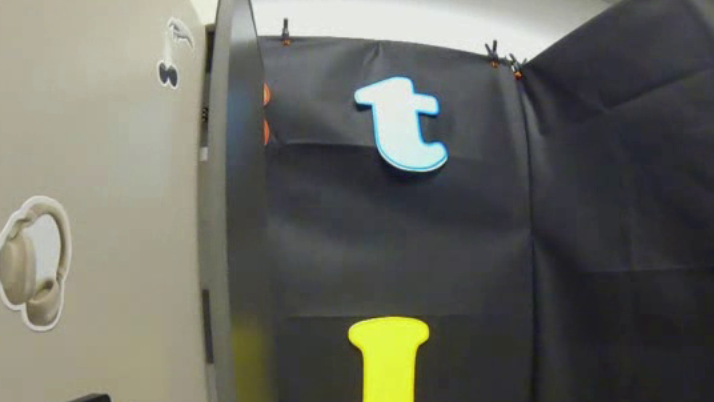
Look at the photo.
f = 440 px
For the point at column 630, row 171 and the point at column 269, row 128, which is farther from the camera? The point at column 269, row 128
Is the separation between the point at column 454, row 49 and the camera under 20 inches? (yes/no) No
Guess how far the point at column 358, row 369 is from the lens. About 28.3 inches
